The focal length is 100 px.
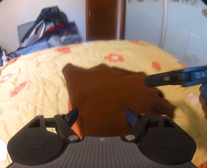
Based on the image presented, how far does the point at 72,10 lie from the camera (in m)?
1.676

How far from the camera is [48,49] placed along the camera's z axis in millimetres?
580

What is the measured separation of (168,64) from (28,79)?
2.147ft

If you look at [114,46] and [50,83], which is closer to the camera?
[50,83]

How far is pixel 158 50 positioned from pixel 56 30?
1.787 m

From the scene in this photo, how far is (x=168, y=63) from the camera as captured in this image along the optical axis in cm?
43.3

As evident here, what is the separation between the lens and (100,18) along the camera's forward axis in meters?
2.059

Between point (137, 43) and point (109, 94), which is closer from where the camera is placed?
point (109, 94)

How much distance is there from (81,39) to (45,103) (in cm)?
223.5

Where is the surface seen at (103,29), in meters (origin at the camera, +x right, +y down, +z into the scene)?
(0.034, -1.515, 2.278)

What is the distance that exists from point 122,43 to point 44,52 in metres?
0.562

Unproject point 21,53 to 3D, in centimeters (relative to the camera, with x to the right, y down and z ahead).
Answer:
(-78.6, -31.9, 66.2)

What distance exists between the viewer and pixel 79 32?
2.094 metres

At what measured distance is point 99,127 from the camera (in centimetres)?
13.9

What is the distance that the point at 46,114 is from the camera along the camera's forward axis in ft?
0.623

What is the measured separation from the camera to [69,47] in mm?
584

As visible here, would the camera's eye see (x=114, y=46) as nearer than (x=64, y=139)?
No

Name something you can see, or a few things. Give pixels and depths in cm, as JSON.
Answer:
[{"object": "pale wardrobe", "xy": [162, 26], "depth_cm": 73.4}, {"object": "brown knit garment", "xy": [110, 93], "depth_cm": 20.2}, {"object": "brown door", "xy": [102, 19], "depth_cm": 209.4}, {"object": "yellow flowered bedspread", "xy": [39, 84], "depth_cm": 27.5}]
